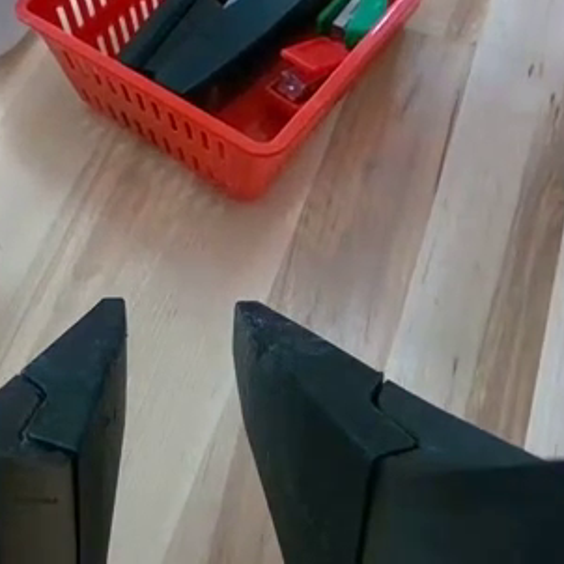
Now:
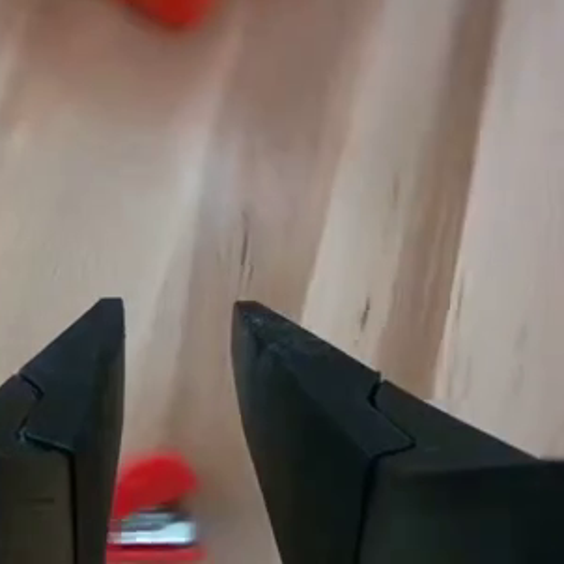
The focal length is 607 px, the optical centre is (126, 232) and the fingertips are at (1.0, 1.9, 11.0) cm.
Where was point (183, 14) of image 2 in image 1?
[243, 190]
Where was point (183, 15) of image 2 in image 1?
[243, 191]
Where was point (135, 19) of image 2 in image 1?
[205, 190]
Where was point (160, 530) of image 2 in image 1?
out of view
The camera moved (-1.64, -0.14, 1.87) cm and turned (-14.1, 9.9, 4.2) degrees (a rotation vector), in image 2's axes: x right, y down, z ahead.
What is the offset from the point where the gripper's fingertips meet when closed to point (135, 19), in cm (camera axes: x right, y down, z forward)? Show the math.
Same point in image 1: (205, 190)
Lens distortion: small
Corrected for the turn = (205, 190) rotated by (14.1, -9.9, -4.2) degrees = (91, 33)
Disparity in x = 91 − 135 = -44 px
Pixels from centre = 91 − 126 = -35 px
Depth = (focal length × move right − pixels from centre × move ahead) ÷ disparity = (607 × (-1.64) − (-35) × 1.87) ÷ (-44) = (-995.48 − (-65.45)) ÷ (-44) = -930.03 ÷ (-44) = 21.1 cm
Right of the camera = (x − centre x) × depth ÷ focal length = (135 − 126) × 21.1 ÷ 607 = 0.3 cm
Down from the camera = (y − centre y) × depth ÷ focal length = (19 − 232) × 21.1 ÷ 607 = -7.4 cm
Offset = (right, down, depth) − fingertips = (0.3, -7.4, 21.1) − (1.0, 1.9, 11.0) = (-0.7, -9.3, 10.1) cm
If I closed now, would that point be between the fingertips? no
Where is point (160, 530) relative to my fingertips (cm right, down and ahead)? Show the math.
Same point in image 1: out of view, so can't triangulate
Depth ≈ 17.0 cm
Right of the camera = (x − centre x) × depth ÷ focal length = (160 − 126) × 17.0 ÷ 607 = 1.0 cm
Down from the camera = (y − centre y) × depth ÷ focal length = (530 − 232) × 17.0 ÷ 607 = 8.3 cm
Offset = (right, down, depth) − fingertips = (1.0, 8.3, 17.0) − (1.0, 1.9, 11.0) = (0.0, 6.4, 6.0) cm
If I closed now, would that point be between the fingertips? no
